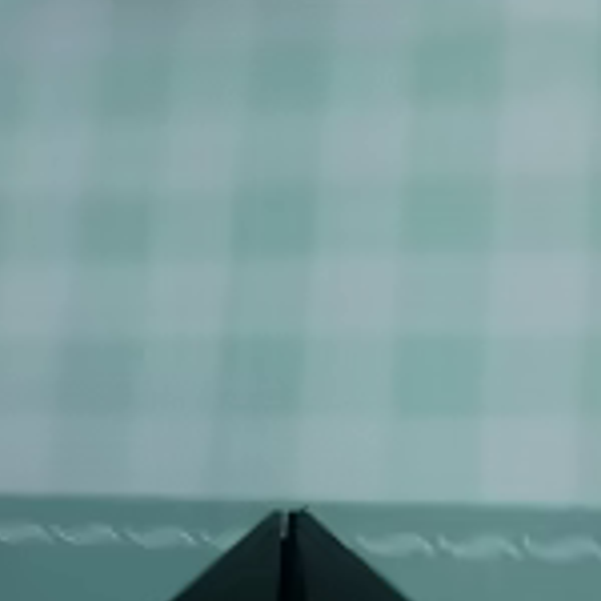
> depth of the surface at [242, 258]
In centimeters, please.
44.3 centimeters.
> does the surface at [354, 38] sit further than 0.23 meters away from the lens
Yes.
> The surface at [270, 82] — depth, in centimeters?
46.3 centimeters.
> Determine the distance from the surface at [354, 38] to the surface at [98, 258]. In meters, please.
0.166 meters.
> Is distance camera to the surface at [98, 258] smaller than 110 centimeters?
Yes.
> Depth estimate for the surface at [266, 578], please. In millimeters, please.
154 millimeters.
